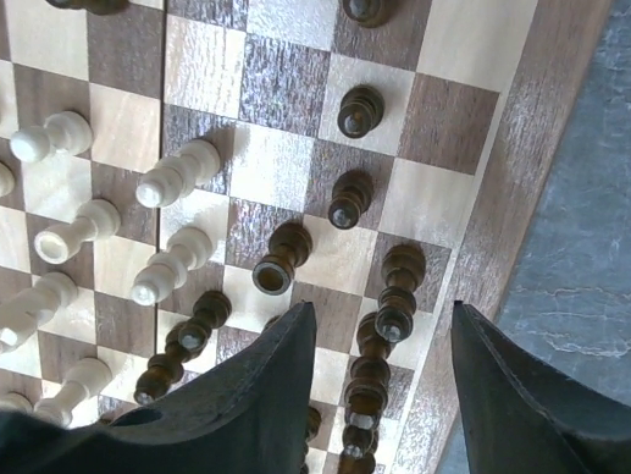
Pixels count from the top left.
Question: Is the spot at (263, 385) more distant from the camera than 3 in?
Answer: yes

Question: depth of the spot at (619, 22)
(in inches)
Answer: 7.0 in

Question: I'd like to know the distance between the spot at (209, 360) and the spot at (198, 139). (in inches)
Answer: 4.1 in

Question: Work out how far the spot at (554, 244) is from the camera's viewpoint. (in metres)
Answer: 0.216 m

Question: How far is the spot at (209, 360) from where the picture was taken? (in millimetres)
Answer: 251 mm

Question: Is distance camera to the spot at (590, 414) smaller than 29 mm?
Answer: no

